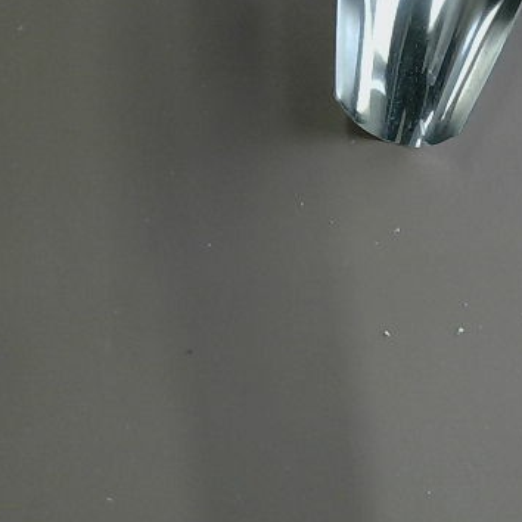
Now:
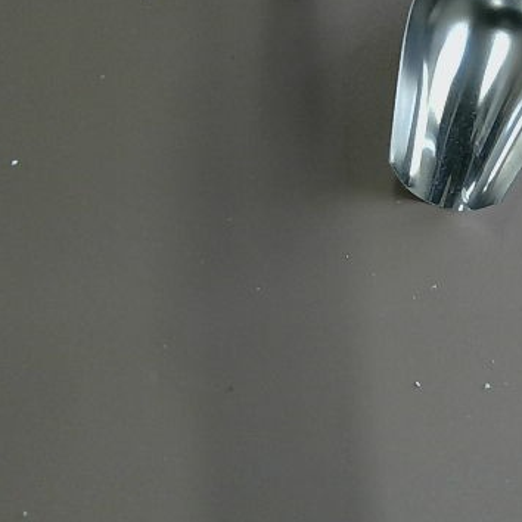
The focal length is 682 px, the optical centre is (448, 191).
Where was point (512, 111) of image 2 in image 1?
[466, 32]
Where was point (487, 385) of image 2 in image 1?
[460, 330]
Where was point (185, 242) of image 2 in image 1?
[126, 201]
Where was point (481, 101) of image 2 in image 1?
[432, 24]
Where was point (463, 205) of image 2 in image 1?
[421, 140]
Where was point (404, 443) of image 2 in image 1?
[377, 395]
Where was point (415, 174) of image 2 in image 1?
[364, 111]
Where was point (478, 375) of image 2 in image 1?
[450, 320]
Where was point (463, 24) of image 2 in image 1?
out of view
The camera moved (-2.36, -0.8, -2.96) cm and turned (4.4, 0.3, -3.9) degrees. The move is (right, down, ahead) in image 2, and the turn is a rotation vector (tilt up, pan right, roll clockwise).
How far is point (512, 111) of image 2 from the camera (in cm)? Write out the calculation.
Same point in image 1: (466, 32)
Lens distortion: small
Corrected for the turn = (466, 32) rotated by (-4.4, -0.3, 3.9) degrees = (471, 88)
Shift in x = 471 - 512 = -41 px
Pixels from centre = 471 - 448 = 23 px
Depth = (focal length * move right - pixels from centre * move ahead) / shift = (682 * (-2.36) - 23 * (-2.96)) / (-41) = (-1609.52 - (-68.08)) / (-41) = -1541.44 / (-41) = 37.6 cm
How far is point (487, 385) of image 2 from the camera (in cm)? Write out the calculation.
Same point in image 1: (460, 330)
Lens distortion: small
Corrected for the turn = (460, 330) rotated by (-4.4, -0.3, 3.9) degrees = (445, 386)
Shift in x = 445 - 487 = -42 px
Pixels from centre = 445 - 448 = -3 px
Depth = (focal length * move right - pixels from centre * move ahead) / shift = (682 * (-2.36) - (-3) * (-2.96)) / (-42) = (-1609.52 - 8.88) / (-42) = -1618.4 / (-42) = 38.5 cm
